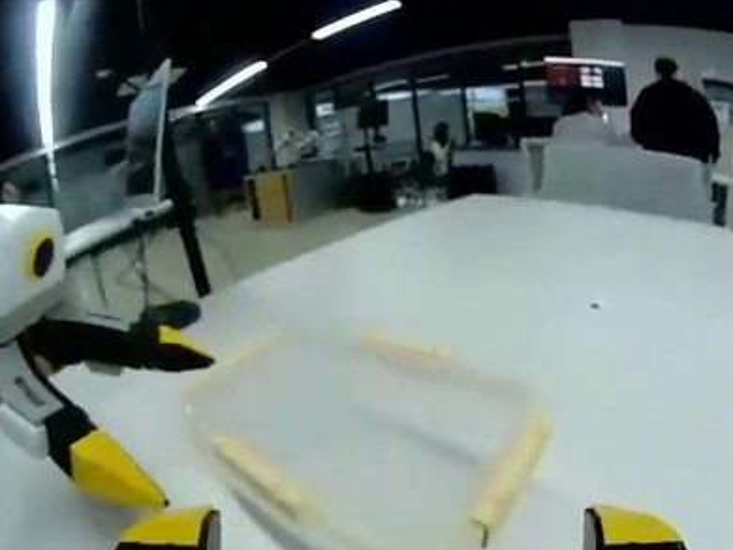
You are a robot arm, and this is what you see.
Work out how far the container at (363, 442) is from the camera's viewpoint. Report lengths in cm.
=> Roughly 25.1 cm.
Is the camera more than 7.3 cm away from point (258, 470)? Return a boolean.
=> True
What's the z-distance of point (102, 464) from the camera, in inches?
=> 5.2 in.
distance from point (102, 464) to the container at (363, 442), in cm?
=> 17.0 cm
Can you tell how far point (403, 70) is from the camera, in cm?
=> Around 475.8 cm.
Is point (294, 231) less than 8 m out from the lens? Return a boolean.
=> True
